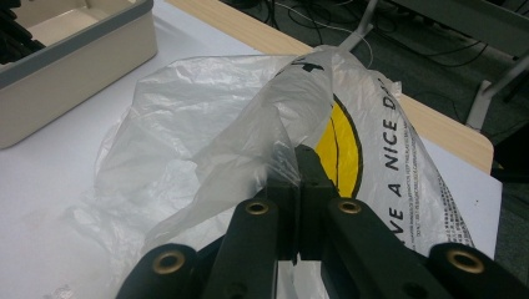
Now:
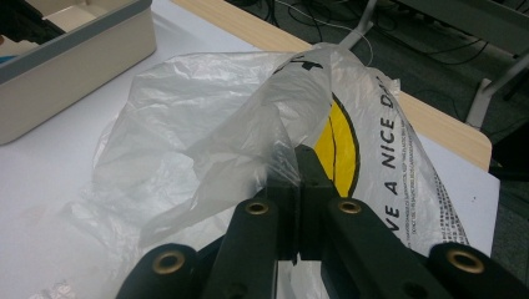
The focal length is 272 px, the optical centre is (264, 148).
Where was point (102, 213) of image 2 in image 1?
[104, 218]
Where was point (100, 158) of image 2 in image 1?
[102, 163]
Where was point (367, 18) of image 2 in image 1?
[367, 20]
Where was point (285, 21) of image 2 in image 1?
[284, 24]
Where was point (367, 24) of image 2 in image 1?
[367, 26]
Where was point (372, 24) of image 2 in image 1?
[372, 26]
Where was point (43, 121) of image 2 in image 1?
[44, 125]
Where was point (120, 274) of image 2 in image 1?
[122, 280]
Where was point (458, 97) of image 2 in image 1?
[458, 99]
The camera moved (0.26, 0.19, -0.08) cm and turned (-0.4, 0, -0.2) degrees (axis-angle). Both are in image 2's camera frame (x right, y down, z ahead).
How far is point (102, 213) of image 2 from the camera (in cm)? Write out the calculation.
In image 1: (104, 218)
Lens distortion: small
Without the rotation = (104, 218) rotated by (0.4, 0, 0.2) degrees = (104, 215)
Parallax in x = 104 - 102 = 2 px, too small to triangulate
Depth ≈ 27.2 cm
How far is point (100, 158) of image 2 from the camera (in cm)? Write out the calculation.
In image 1: (102, 163)
Lens distortion: small
Without the rotation = (102, 163) rotated by (0.4, 0, 0.2) degrees = (102, 161)
Parallax in y = 161 - 158 = 3 px, too small to triangulate
Depth ≈ 30.4 cm
